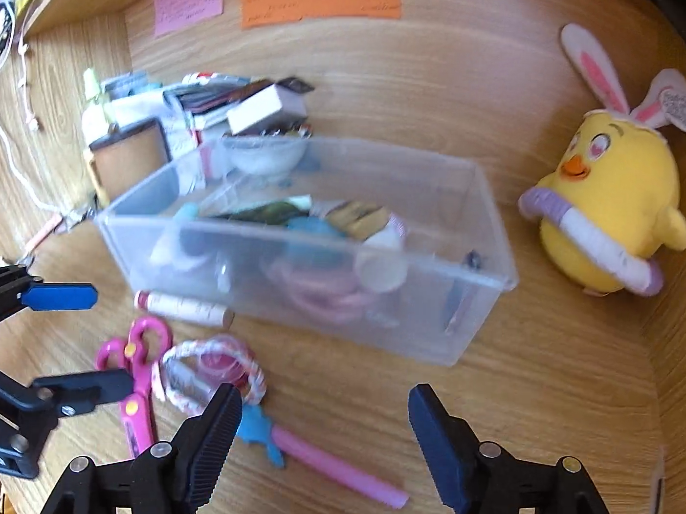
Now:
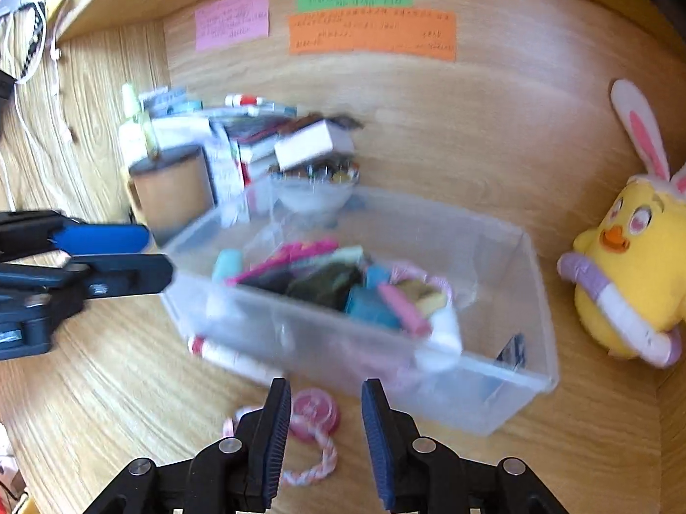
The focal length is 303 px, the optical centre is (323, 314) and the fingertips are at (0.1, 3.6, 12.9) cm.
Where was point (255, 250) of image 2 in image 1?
[210, 210]
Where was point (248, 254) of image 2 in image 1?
[202, 214]
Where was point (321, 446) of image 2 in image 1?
[247, 369]
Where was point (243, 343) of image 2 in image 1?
[187, 290]
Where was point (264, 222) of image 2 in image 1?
[218, 184]
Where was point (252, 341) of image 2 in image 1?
[196, 285]
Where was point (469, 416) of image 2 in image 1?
[429, 345]
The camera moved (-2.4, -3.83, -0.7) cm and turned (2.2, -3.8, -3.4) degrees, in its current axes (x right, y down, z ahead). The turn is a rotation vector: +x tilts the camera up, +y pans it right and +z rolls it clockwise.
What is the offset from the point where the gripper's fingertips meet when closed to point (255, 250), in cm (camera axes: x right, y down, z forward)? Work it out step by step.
Match in image 1: (210, 210)
Lens distortion: too large to triangulate
Depth by eye ~ 30.1 cm
Right of the camera ~ -6.9 cm
Down from the camera ~ -6.6 cm
Offset = (right, down, depth) - fingertips = (-6.9, -6.6, 30.1) - (0.1, 3.6, 12.9) = (-7.0, -10.2, 17.2) cm
Between the fingers? no
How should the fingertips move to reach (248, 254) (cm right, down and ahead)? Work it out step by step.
Match in image 1: (202, 214)
Lens distortion: too large to triangulate
Depth by eye ~ 29.3 cm
Right of the camera ~ -7.5 cm
Down from the camera ~ -6.0 cm
Offset = (right, down, depth) - fingertips = (-7.5, -6.0, 29.3) - (0.1, 3.6, 12.9) = (-7.6, -9.6, 16.4) cm
Between the fingers? no
